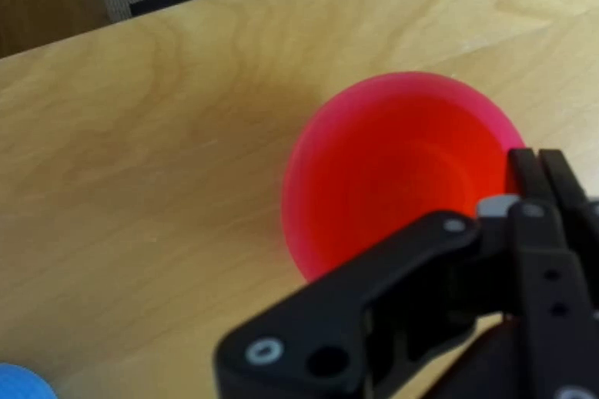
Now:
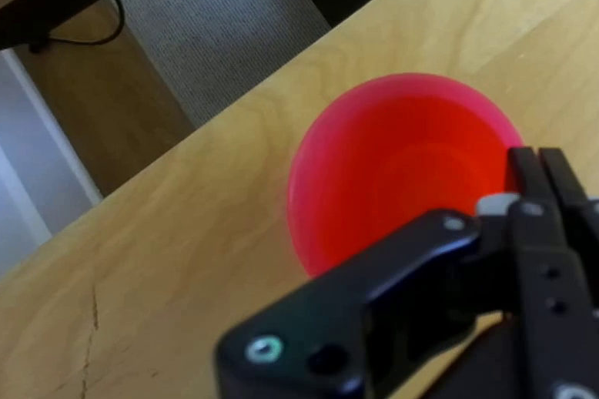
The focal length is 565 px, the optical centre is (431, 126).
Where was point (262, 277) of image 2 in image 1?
[104, 219]
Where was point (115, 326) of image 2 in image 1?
out of view
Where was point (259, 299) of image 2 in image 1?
[93, 241]
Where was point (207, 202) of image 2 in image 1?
[65, 120]
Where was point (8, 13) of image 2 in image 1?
out of view
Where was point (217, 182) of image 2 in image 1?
[83, 101]
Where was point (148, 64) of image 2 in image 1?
out of view
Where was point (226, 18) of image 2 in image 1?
out of view
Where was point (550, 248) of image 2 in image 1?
on the gripper
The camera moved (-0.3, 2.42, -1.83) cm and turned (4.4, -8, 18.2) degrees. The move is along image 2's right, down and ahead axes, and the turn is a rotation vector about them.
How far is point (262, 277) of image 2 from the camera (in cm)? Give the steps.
In image 1: (104, 219)
Lens distortion: small
Without the rotation = (104, 219) rotated by (-4.4, 8, -18.2) degrees = (244, 338)
Shift in y = 338 - 277 = 61 px
Pixels from centre = 338 - 126 = 212 px
Depth = (focal length · move down - pixels from centre · move ahead) / shift = (565 · 2.42 - 212 · (-1.83)) / 61 = (1367.3 - (-387.96)) / 61 = 1755.26 / 61 = 28.8 cm
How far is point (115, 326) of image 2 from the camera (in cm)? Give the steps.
In image 1: out of view, so can't triangulate
Estimated depth ≈ 28.8 cm
